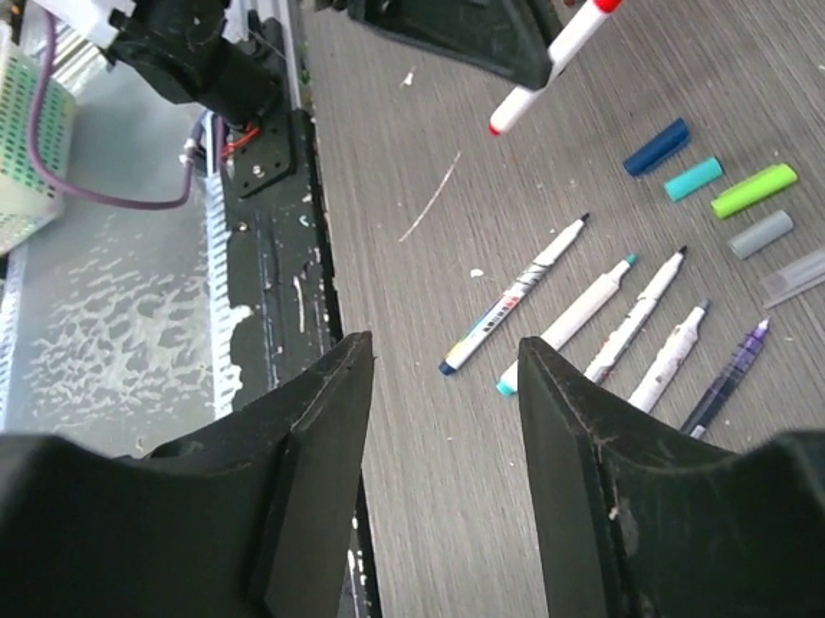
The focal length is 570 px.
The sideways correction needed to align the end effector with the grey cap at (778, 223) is seventeen centimetres to the right.
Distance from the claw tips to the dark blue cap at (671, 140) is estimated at twenty-four centimetres.
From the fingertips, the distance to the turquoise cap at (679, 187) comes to twenty-two centimetres.
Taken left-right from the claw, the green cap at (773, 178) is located seventeen centimetres to the right.
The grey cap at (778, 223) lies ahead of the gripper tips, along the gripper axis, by twelve centimetres.
